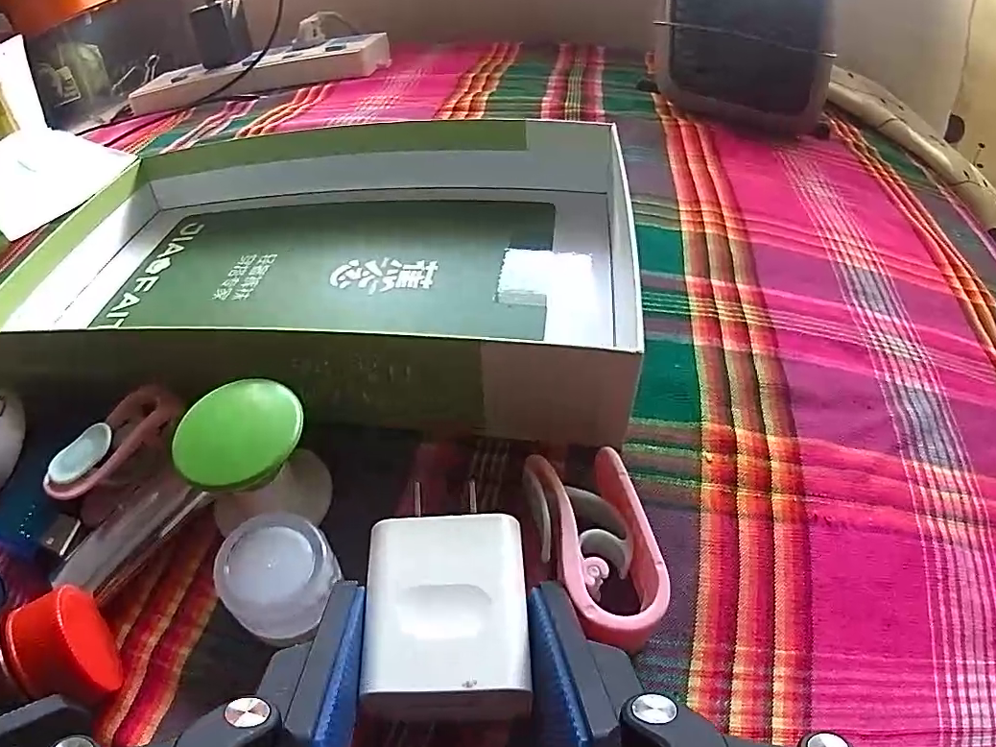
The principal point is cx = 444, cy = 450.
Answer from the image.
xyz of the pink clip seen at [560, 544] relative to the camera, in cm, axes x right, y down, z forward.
2.6, 2.1, 12.6
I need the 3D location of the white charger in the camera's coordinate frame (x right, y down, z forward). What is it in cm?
0.0, 3.7, 10.4
